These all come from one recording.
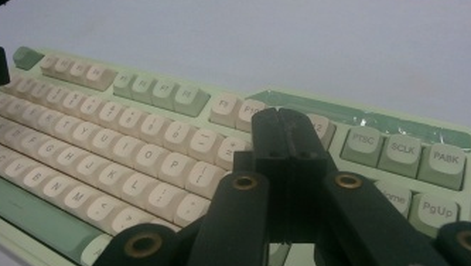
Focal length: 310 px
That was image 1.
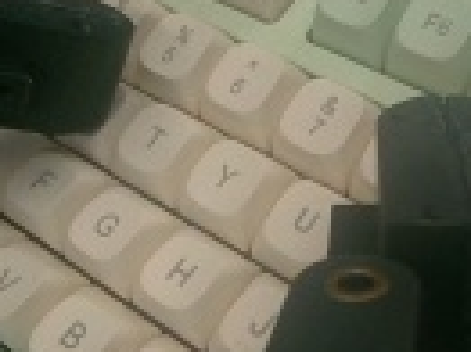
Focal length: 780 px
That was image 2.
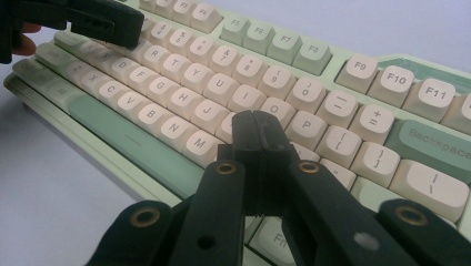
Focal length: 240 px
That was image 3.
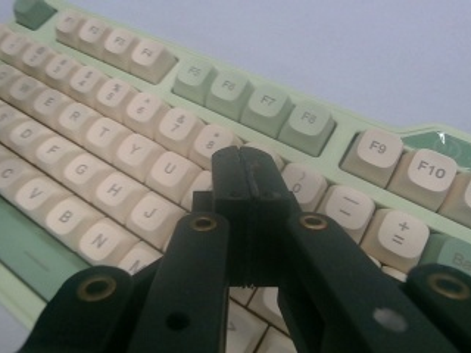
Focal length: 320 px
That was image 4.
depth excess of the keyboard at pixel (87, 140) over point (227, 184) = 58 mm
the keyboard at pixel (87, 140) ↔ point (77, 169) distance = 15 mm
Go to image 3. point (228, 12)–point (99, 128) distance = 122 mm
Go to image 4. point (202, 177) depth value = 126 mm
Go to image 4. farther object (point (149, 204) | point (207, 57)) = Point (207, 57)
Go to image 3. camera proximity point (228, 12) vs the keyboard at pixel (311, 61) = The keyboard at pixel (311, 61)
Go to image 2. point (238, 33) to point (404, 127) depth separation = 69 mm
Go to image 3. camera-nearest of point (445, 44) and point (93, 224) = Point (93, 224)
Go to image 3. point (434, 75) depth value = 134 mm
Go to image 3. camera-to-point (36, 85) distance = 169 mm
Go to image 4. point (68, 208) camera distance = 123 mm
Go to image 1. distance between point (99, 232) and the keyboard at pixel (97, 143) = 60 mm
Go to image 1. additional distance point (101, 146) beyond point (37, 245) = 27 mm
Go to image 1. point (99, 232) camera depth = 164 mm
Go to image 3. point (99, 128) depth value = 145 mm
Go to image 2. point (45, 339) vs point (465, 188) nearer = Point (465, 188)
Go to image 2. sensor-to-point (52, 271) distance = 153 mm
